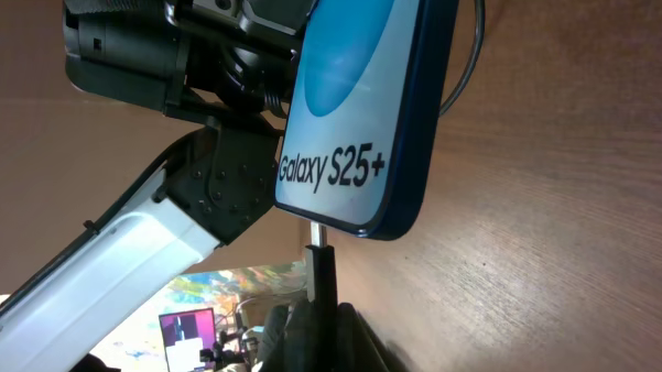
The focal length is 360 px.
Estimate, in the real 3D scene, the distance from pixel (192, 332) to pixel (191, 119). 101.0 inches
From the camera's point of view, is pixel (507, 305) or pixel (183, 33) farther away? pixel (507, 305)
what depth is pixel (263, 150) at 8.7 inches
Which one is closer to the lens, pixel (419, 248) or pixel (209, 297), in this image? pixel (419, 248)
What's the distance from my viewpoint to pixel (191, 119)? 8.2 inches
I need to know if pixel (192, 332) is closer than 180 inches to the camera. yes
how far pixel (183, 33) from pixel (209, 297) 101.9 inches
